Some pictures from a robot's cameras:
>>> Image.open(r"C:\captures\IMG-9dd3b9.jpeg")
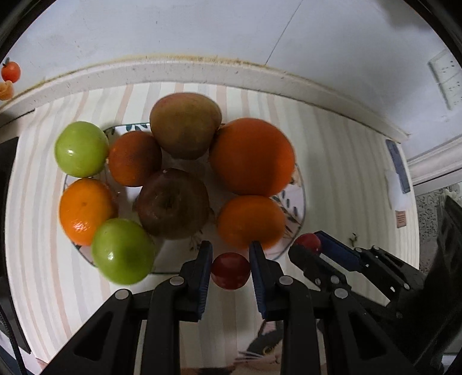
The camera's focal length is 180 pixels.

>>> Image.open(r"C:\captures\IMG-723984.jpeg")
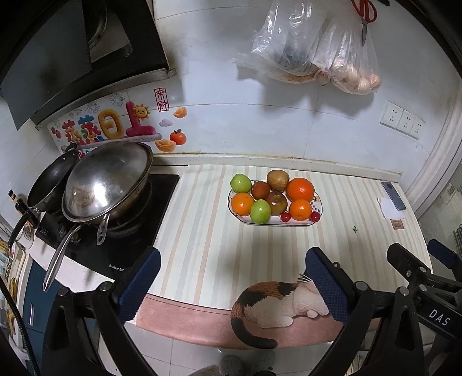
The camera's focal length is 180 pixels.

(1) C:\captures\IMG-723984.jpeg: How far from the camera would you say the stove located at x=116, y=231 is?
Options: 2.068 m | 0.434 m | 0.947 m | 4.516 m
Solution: 0.434 m
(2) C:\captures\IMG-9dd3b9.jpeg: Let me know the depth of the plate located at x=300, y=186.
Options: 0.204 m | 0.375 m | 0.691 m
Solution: 0.204 m
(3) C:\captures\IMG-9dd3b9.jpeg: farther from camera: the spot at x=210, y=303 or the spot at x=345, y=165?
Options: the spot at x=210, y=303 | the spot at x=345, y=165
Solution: the spot at x=345, y=165
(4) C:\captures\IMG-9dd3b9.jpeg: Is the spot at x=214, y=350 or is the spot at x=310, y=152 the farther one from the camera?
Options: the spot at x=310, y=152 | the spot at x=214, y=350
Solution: the spot at x=310, y=152
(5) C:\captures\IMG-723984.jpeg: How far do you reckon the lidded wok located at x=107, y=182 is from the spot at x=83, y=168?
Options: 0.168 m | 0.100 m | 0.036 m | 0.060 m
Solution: 0.100 m
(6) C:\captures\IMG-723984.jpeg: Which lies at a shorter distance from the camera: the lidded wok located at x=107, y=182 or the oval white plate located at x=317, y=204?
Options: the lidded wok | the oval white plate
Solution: the lidded wok
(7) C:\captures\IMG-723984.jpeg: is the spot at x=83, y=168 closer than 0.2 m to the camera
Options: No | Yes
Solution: No
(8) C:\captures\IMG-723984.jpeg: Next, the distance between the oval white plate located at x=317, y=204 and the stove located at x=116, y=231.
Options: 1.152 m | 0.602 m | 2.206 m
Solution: 0.602 m
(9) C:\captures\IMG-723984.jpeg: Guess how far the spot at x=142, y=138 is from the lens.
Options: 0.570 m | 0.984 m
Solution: 0.570 m
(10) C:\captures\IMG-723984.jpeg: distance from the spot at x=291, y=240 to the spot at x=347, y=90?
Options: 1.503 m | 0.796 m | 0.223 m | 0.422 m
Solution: 0.422 m
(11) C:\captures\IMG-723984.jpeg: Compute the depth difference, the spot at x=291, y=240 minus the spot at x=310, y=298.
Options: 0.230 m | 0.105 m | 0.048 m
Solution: 0.105 m
